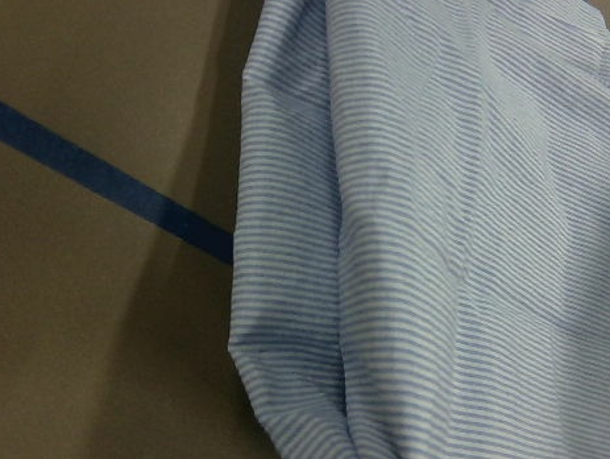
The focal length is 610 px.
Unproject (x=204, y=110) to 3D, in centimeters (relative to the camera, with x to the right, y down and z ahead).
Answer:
(-3.4, -4.1, 21.4)

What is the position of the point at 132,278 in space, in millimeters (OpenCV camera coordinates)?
(-53, 15, 194)

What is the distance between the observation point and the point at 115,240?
0.631 feet

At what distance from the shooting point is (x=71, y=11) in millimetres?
193

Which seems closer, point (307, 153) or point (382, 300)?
point (382, 300)

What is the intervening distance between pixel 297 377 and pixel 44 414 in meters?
0.072

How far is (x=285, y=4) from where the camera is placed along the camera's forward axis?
8.55 inches

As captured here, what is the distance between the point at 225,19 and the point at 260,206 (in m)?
0.074

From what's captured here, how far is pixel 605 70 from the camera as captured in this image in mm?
338

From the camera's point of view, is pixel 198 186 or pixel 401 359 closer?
pixel 401 359

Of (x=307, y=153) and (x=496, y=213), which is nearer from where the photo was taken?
(x=307, y=153)

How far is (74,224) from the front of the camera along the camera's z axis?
7.36 inches

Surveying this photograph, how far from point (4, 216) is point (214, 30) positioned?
0.310 ft

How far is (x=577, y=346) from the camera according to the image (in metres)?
0.289

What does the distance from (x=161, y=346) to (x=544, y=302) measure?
175 mm

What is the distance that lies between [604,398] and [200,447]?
0.662 feet

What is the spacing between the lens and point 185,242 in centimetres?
20.4

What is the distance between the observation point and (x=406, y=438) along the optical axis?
0.519 feet

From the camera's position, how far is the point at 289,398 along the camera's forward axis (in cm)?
18.4

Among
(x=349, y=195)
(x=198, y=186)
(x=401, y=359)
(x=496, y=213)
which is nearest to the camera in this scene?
(x=401, y=359)

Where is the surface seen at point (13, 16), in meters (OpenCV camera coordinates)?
(-0.085, -0.062, 0.183)

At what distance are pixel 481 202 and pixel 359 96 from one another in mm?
84

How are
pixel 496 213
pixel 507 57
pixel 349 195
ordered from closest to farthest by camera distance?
pixel 349 195 < pixel 496 213 < pixel 507 57
